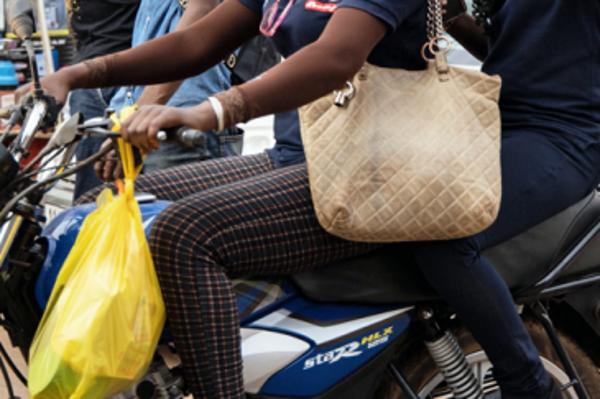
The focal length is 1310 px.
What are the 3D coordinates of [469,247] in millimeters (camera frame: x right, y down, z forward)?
(366, 103, 2851)

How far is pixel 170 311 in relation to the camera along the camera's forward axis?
2637 mm

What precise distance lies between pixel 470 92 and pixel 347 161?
12.6 inches

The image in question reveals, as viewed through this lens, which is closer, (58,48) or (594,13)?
(594,13)

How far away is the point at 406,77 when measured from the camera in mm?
2758

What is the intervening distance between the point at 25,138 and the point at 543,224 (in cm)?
122

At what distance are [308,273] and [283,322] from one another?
0.12 m

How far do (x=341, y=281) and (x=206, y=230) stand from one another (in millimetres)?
378

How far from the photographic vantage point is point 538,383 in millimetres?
2990

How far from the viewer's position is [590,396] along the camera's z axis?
327 centimetres

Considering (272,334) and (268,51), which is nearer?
(272,334)

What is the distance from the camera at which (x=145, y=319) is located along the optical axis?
2549 mm

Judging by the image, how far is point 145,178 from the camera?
10.1 feet

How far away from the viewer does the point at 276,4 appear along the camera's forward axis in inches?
114

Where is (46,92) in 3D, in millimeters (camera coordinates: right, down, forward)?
(-525, -221, 2683)

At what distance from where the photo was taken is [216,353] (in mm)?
2650

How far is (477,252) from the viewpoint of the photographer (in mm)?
2874

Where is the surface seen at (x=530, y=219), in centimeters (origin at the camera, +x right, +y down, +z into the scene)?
(52, 4, 298)

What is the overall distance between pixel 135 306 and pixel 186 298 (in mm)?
131

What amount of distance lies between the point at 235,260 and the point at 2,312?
0.49 m

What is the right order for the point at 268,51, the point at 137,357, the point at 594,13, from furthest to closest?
the point at 268,51 → the point at 594,13 → the point at 137,357

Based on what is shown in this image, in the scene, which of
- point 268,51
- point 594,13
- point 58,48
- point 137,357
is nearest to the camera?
point 137,357
